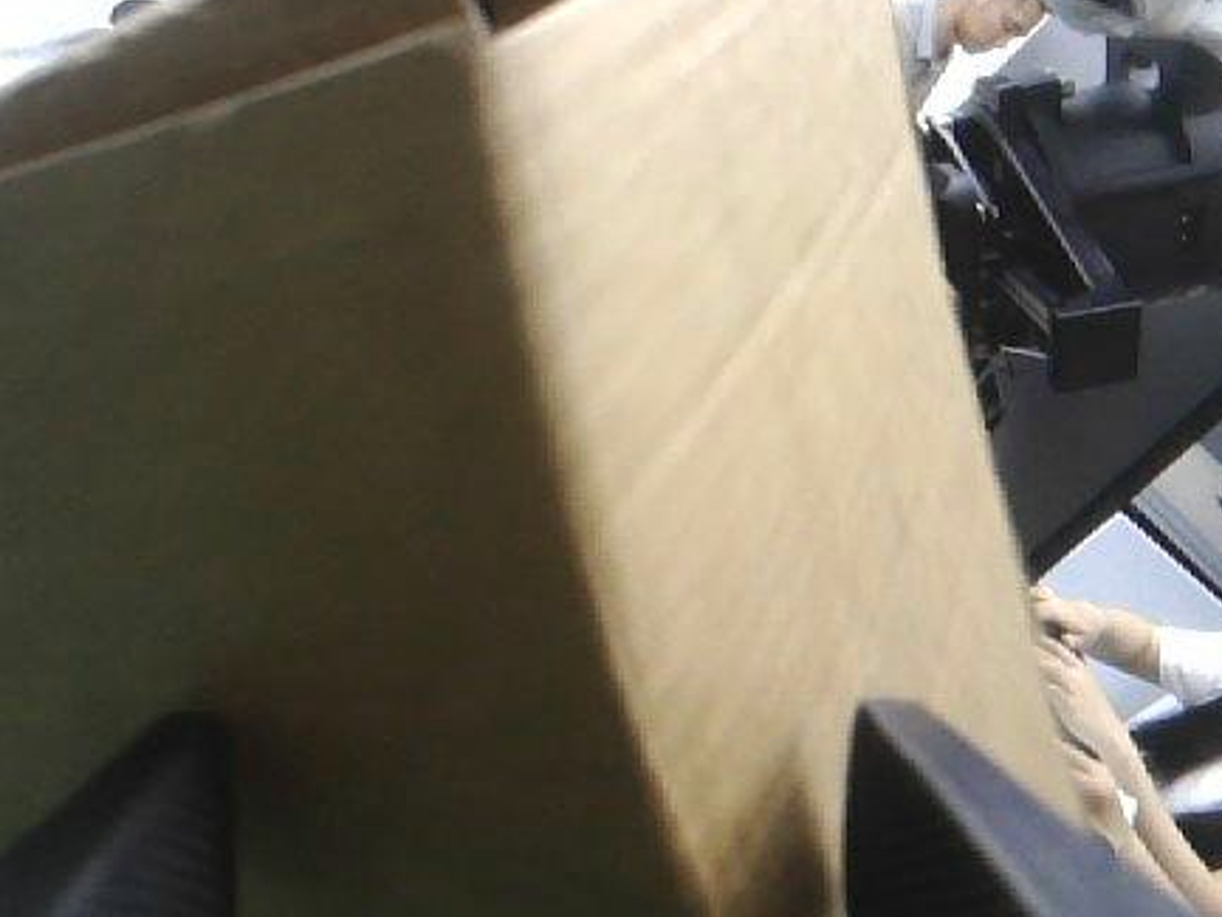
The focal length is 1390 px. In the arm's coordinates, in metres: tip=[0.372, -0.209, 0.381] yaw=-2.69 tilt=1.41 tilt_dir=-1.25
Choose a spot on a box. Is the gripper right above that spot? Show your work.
Box: pixel (486, 396)
Where the gripper would land: (549, 807)
Offset right in the image ≈ -0.029 m
Offset up in the image ≈ -0.003 m
Image right, in the arm's axes = (cos(yaw), sin(yaw)) = (cos(-2.69), sin(-2.69)) = (-0.900, -0.436)
Image up, in the arm's axes = (-sin(yaw), cos(yaw)) = (0.436, -0.900)
Move = offset right * image right + offset up * image up = -0.029 * (-0.900, -0.436) + (-0.003) * (0.436, -0.900) = (0.025, 0.015) m
Target = tip + move = (0.372, -0.209) + (0.025, 0.015) = (0.397, -0.194) m
Distance to move = sqrt(0.025^2 + 0.015^2) = 0.029 m
Lined up (within 0.02 m)? 0.029 >= 0.02, so no
